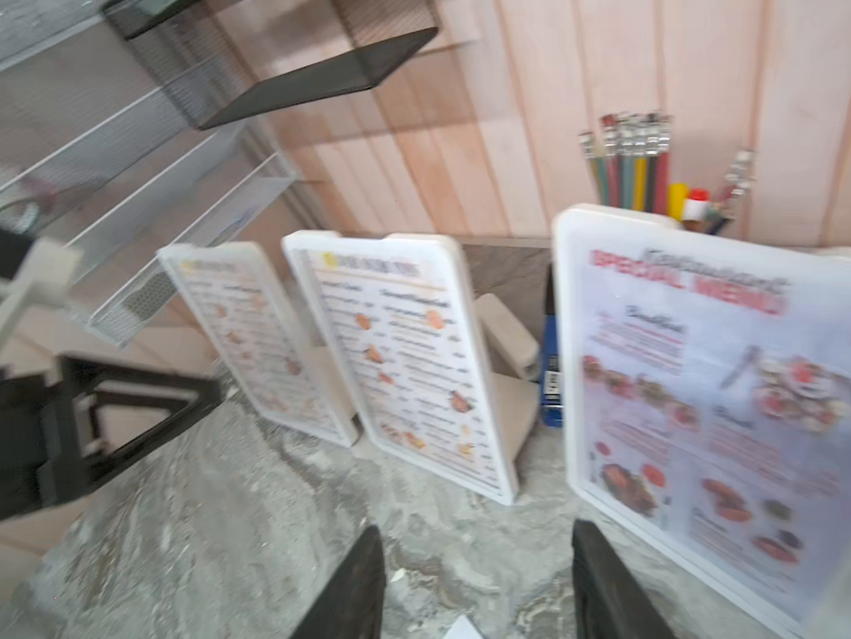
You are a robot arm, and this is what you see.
Distance from the claw tips to the DIM SUM INN menu at (389, 301) is estimated at 20.6 centimeters.
